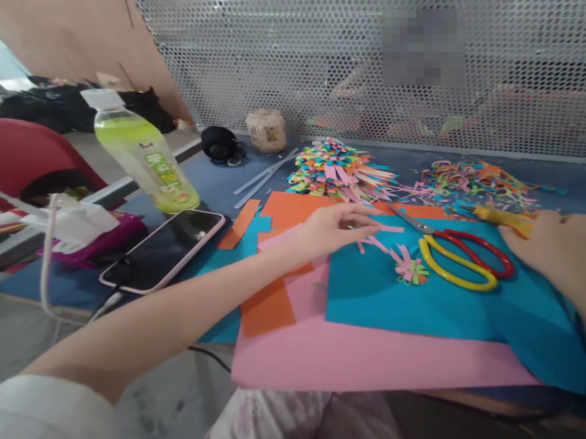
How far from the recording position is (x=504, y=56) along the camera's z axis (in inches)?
21.15

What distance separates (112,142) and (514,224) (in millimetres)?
552

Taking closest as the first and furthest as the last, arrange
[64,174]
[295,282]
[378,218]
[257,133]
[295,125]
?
[295,282], [378,218], [257,133], [295,125], [64,174]

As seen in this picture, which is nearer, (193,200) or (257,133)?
(193,200)

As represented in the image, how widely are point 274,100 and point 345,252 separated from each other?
0.578 m

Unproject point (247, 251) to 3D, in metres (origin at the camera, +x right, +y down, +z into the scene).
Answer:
(-0.060, 0.056, 0.311)

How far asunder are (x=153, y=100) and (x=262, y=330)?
3167 millimetres

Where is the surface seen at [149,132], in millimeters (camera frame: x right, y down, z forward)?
(-171, -139, 273)

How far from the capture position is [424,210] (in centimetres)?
35.7

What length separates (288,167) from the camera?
1.608 feet

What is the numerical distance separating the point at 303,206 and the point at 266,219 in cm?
6.7

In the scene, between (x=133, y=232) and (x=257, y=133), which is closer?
(x=133, y=232)

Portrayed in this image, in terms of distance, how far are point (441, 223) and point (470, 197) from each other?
0.130 metres

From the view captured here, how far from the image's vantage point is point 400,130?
55.7 cm

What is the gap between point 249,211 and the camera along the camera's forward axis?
0.376 m

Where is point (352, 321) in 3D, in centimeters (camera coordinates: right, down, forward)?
(6.0, 13.5, 22.8)

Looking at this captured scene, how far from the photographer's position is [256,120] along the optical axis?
0.465 metres

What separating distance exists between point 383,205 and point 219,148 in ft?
1.253

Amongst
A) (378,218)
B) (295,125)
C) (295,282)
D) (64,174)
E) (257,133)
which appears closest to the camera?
(295,282)

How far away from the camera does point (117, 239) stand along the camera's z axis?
0.323m

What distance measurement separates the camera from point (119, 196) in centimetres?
48.9

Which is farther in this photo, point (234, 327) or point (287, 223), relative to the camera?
point (287, 223)

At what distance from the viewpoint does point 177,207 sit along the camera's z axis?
0.370 m
